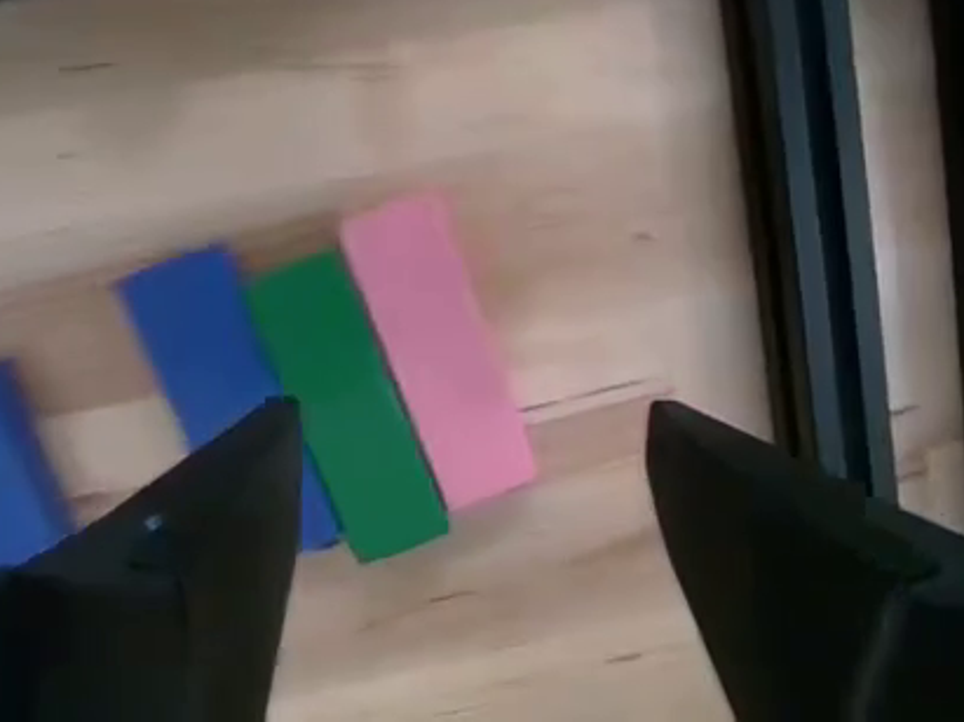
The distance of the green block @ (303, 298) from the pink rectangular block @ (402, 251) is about 2.6 cm.
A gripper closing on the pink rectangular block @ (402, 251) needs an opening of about 2.5 cm.
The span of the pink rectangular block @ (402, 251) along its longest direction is 7.6 cm.
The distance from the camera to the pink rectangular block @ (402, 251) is 18.5 cm.
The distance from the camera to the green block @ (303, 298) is 17.9 cm.
